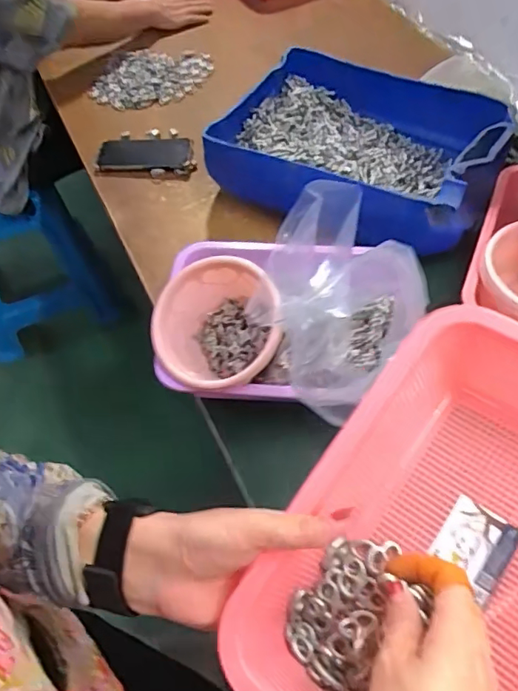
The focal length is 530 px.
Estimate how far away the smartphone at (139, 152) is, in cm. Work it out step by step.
Opposite edges: (97, 155), (193, 155)
Physical span parallel to the image plane ≈ 16.5 cm
Span in pixels = 193 - 97 = 96 px
Distance = focal length × physical span / span in pixels = 530 × 16.5 / 96 = 91.1 cm
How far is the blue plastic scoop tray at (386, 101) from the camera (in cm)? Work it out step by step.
Opposite edges: (209, 124), (490, 197)
Physical span parallel to the image plane ≈ 44.5 cm
Span in pixels = √((490 - 209)² + (197 - 124)²) = 290 px
Distance = focal length × physical span / span in pixels = 530 × 44.5 / 290 = 81.3 cm
